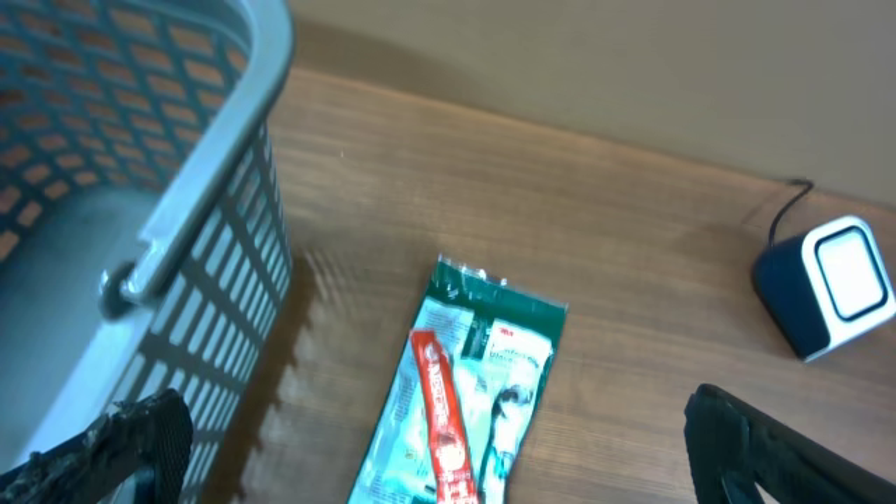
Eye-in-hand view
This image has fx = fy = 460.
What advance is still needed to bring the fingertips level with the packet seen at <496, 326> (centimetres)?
28.8 centimetres or so.
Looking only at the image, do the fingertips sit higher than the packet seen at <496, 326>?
No.
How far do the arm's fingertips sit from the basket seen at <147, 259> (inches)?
The fingertips are 4.7 inches from the basket seen at <147, 259>.
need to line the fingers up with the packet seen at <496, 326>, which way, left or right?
Confirmed: right.
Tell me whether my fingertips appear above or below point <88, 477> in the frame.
In the frame, the fingertips are above point <88, 477>.
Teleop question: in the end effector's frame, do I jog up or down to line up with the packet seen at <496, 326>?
For pointing at the packet seen at <496, 326>, the required vertical shift in the gripper's frame is down.
